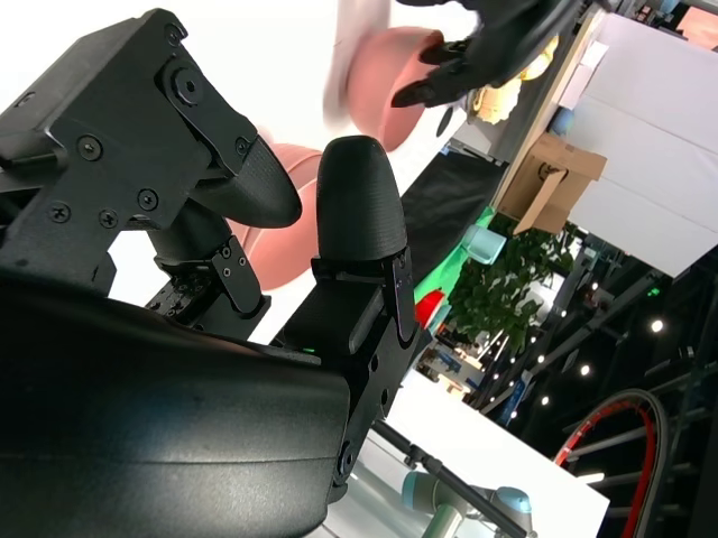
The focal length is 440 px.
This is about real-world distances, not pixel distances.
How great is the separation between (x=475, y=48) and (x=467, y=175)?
83.4 centimetres

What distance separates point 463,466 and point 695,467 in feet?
6.79

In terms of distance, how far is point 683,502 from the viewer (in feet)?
9.55

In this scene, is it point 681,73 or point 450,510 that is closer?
point 450,510

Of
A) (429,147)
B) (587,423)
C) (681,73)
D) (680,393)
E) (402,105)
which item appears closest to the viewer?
(402,105)

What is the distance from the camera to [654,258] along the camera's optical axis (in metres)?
2.29

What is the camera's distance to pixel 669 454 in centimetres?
306.3

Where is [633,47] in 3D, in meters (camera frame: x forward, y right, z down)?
(1.817, 1.127, -0.935)

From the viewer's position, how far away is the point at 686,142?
190.6cm

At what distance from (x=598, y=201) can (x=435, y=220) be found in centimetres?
158.4

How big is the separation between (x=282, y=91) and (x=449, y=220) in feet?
2.59

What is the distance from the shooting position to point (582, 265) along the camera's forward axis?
4.54 m

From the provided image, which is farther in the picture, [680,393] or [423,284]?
[680,393]

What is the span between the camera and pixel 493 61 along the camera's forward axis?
311mm

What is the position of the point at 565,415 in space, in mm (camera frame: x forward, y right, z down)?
(4852, 2250, 1584)

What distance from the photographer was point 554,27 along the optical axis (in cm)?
28.4

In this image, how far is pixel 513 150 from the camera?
2.14 meters

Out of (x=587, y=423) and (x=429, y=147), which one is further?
(x=587, y=423)

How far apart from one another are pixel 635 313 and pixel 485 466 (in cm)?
331.7

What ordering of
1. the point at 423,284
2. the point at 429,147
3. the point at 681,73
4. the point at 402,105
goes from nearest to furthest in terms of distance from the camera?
the point at 402,105 < the point at 429,147 < the point at 423,284 < the point at 681,73

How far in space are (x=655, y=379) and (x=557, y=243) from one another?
158.2 cm

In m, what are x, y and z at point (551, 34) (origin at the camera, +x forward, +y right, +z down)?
(0.288, 0.125, -0.157)

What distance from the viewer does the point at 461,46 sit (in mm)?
363
